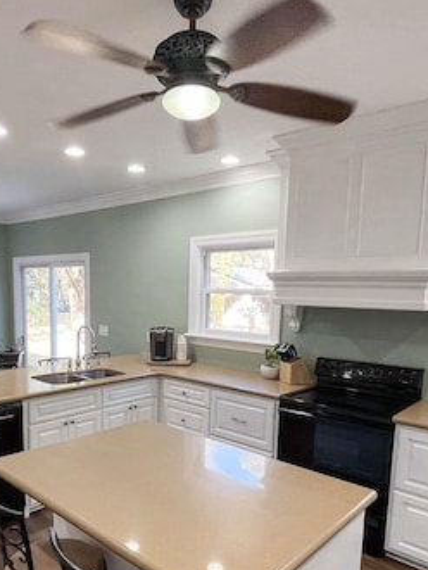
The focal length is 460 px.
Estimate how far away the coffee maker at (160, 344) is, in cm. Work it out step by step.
Edge pixels: (161, 326), (161, 362)
Real span ≈ 34.1 cm
Apparent span = 362 − 326 = 36 px
Distance = focal length × real span / apparent span = 460 × 34.1 / 36 = 435.7 cm
